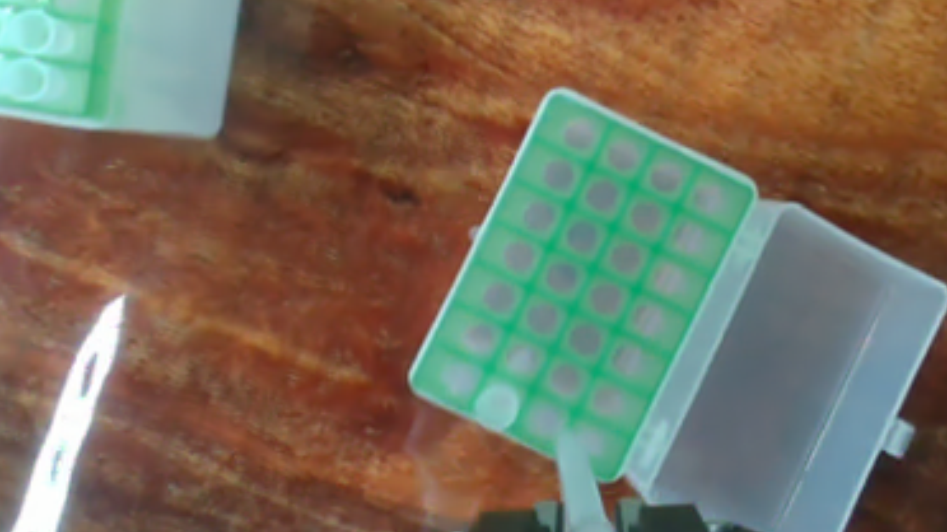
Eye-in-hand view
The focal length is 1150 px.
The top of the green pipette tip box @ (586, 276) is 14 centimeters above the work surface.
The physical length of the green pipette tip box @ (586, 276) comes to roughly 12 centimeters.
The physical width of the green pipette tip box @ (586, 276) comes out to 8 centimeters.
